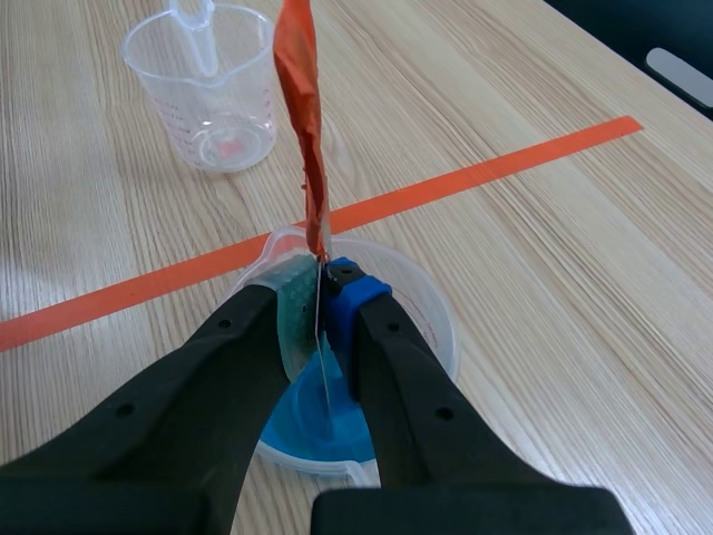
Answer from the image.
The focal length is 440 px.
How far away from the viewer does the point at (x=109, y=517) sit? Give it in mm. -> 44
How far away from the viewer does the point at (x=479, y=397) sit? Give it in mm. -> 237
How far away from the viewer does the point at (x=292, y=346) sit? Give it in mm. -> 111
How far away from the viewer does the point at (x=509, y=240) sit? Give it in mm. -> 297
How far away from the viewer does the point at (x=223, y=487) sit? Give it in mm. -> 80
How far away from the viewer does the point at (x=484, y=399) sit? Give it in mm. -> 236
How far is the point at (x=103, y=84) from me, looking through this camera? Give it in mm. -> 382
